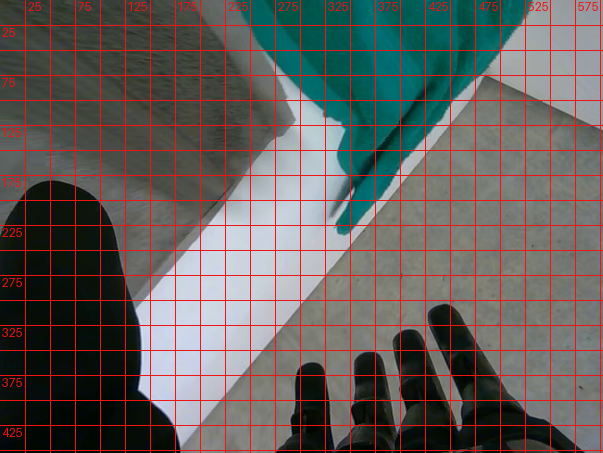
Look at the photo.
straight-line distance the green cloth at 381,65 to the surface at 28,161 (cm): 24
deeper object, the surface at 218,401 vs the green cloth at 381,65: surface at 218,401
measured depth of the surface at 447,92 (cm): 33
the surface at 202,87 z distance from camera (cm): 22
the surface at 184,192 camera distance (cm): 26
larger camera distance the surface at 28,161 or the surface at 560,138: surface at 560,138
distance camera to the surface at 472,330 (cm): 56
